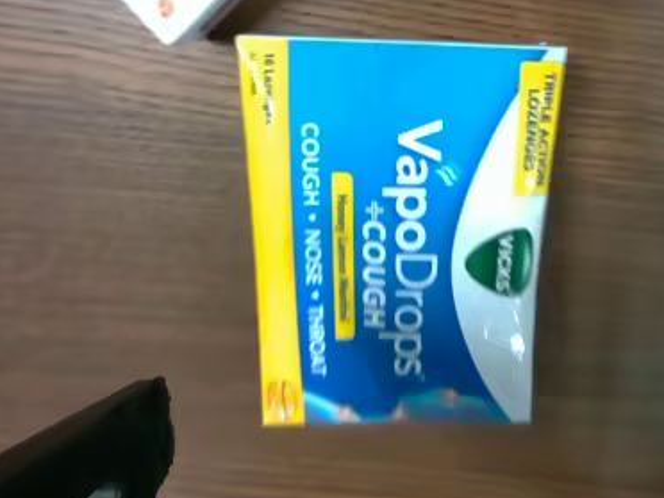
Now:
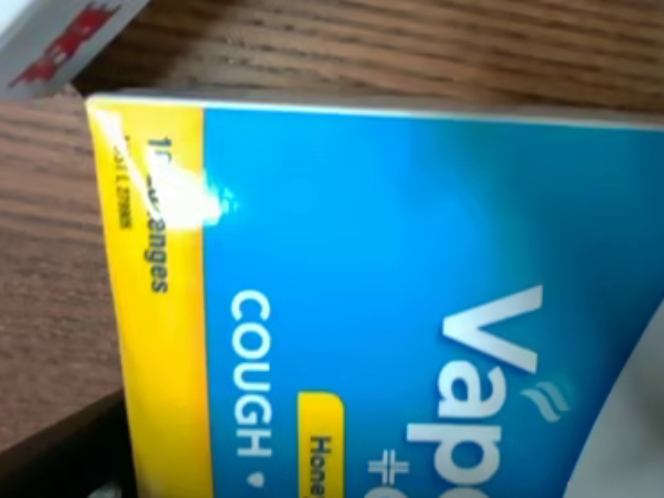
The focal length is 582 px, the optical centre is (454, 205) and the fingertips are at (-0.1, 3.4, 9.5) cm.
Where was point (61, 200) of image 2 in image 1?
[196, 99]
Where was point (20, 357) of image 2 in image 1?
[171, 191]
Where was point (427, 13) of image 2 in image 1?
out of view
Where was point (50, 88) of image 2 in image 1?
[202, 36]
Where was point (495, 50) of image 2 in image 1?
[427, 13]
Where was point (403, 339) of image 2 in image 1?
[380, 145]
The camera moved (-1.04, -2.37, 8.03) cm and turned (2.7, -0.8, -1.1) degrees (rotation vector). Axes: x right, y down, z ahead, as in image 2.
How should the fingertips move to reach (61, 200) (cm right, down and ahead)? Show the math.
Match in image 1: (196, 99)
Lens distortion: small
With the camera's turn undone = (196, 99) rotated by (-2.7, 0.8, 1.1) degrees = (209, 123)
Parallax in x = 209 - 61 = 148 px
Pixels from centre = 209 - 454 = -245 px
Depth = (focal length · move right - pixels from centre · move ahead) / parallax = (582 · (-1.04) - (-245) · 8.03) / 148 = (-605.28 - (-1967.35)) / 148 = 1362.07 / 148 = 9.2 cm
Right of the camera = (x - centre x) · depth / focal length = (61 - 454) · 9.2 / 582 = -6.2 cm
Down from the camera = (y - centre y) · depth / focal length = (200 - 205) · 9.2 / 582 = -0.1 cm
Offset = (right, down, depth) - fingertips = (-6.2, -0.1, 9.2) - (-0.1, 3.4, 9.5) = (-6.1, -3.5, -0.3) cm
Is that point where the fingertips would close? no
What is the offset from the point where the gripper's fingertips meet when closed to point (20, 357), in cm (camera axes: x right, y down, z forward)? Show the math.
Match in image 1: (171, 191)
Lens distortion: small
With the camera's turn undone = (171, 191) rotated by (-2.7, 0.8, 1.1) degrees = (181, 213)
Parallax in x = 181 - 20 = 161 px
Pixels from centre = 181 - 454 = -273 px
Depth = (focal length · move right - pixels from centre · move ahead) / parallax = (582 · (-1.04) - (-273) · 8.03) / 161 = (-605.28 - (-2192.19)) / 161 = 1586.91 / 161 = 9.9 cm
Right of the camera = (x - centre x) · depth / focal length = (20 - 454) · 9.9 / 582 = -7.4 cm
Down from the camera = (y - centre y) · depth / focal length = (357 - 205) · 9.9 / 582 = 2.6 cm
Offset = (right, down, depth) - fingertips = (-7.4, 2.6, 9.9) - (-0.1, 3.4, 9.5) = (-7.3, -0.8, 0.4) cm
Is that point where the fingertips would close? no
